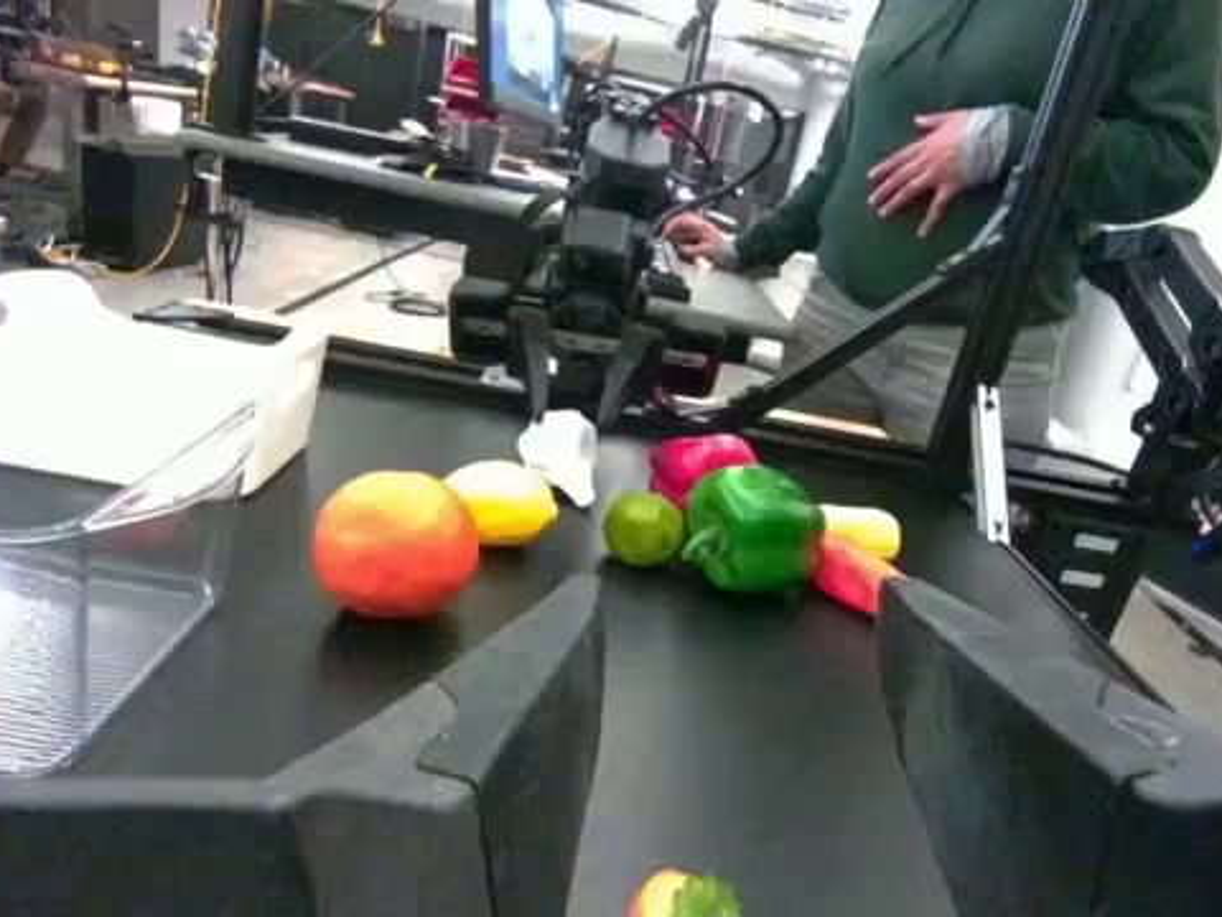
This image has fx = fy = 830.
Looking at this photo directly, which side of the picture is the white bin at column 59, row 390 on, right or left?
(A) left
(B) right
(A)
Turning the image 90 degrees counterclockwise, in which half would the orange at column 393, row 543 land, bottom or top?
(A) bottom
(B) top
(A)
If this photo were flipped vertically, which side would the orange at column 393, row 543 be on, right or left?
(A) right
(B) left
(B)
